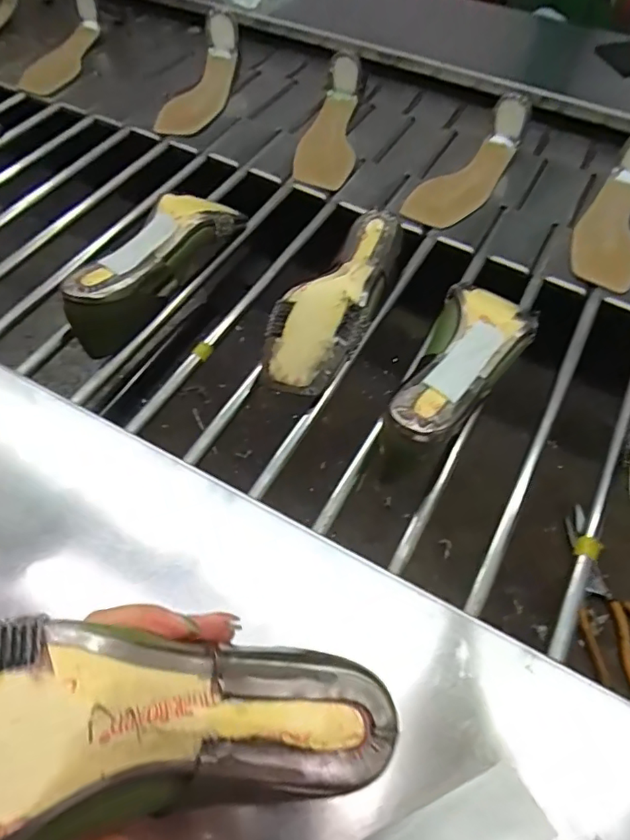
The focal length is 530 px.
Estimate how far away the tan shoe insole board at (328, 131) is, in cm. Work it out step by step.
Edge pixels: (357, 56), (313, 187)
Real size parallel to the image plane ≈ 18.5 cm
Size in pixels = √((357 - 313)² + (187 - 56)²) = 138 px
Distance from the camera = focal length × real size / size in pixels = 530 × 18.5 / 138 = 71.1 cm
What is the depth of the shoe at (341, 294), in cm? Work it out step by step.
Edge pixels: (395, 216), (270, 387)
Real size parallel to the image plane ≈ 20.9 cm
Size in pixels = √((395 - 270)² + (387 - 216)²) = 212 px
Distance from the camera = focal length × real size / size in pixels = 530 × 20.9 / 212 = 52.2 cm
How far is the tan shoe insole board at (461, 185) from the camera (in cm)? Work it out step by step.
Edge pixels: (528, 99), (412, 221)
Real size parallel to the image plane ≈ 21.3 cm
Size in pixels = √((528 - 412)² + (221 - 99)²) = 168 px
Distance from the camera = focal length × real size / size in pixels = 530 × 21.3 / 168 = 67.2 cm
